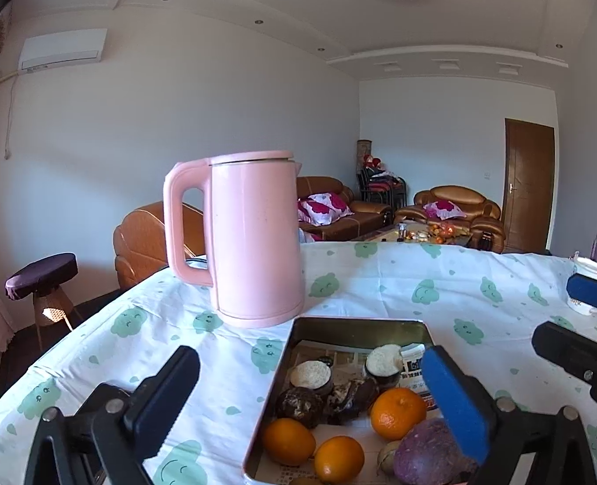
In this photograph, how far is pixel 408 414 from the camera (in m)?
0.16

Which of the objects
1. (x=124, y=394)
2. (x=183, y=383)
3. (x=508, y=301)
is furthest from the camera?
(x=508, y=301)

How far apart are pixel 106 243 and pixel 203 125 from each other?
1435 mm

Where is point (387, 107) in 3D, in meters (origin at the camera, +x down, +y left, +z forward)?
(-2.418, -1.517, 4.146)

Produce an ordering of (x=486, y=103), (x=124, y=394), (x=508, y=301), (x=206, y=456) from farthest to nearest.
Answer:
1. (x=486, y=103)
2. (x=508, y=301)
3. (x=124, y=394)
4. (x=206, y=456)

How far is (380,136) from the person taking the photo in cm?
435.6

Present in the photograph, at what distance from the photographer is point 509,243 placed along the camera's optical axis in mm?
3285

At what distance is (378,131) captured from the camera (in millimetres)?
4362

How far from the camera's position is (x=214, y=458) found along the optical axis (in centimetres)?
15.3

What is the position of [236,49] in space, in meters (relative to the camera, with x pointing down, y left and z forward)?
(-2.221, 0.721, 2.435)

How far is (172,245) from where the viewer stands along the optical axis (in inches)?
12.40

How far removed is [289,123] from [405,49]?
2.06 metres

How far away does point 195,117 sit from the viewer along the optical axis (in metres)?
2.31

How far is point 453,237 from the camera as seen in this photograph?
1.99 meters

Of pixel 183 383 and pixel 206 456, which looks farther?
pixel 206 456

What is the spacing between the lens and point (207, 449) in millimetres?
161

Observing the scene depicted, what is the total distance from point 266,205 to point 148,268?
4.719ft

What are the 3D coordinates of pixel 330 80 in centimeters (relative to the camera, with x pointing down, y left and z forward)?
(-261.1, -48.2, 373.8)

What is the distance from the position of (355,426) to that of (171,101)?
2711mm

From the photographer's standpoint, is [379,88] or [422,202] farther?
[379,88]

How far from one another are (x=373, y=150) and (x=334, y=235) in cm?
269.9

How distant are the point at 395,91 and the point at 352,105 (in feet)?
2.68

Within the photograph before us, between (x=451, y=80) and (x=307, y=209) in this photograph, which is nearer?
(x=307, y=209)
